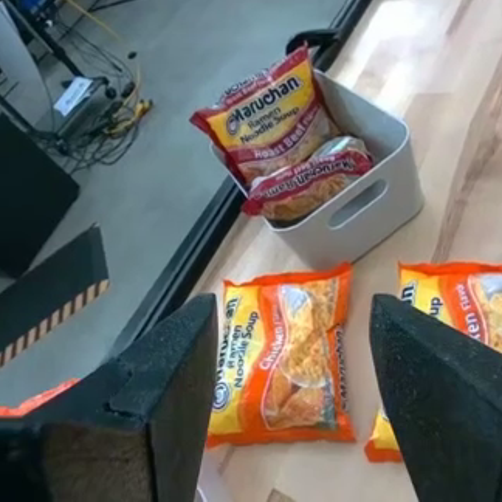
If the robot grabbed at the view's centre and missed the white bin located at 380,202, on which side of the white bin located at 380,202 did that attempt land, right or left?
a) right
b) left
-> b)
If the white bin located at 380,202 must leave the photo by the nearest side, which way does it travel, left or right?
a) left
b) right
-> b)
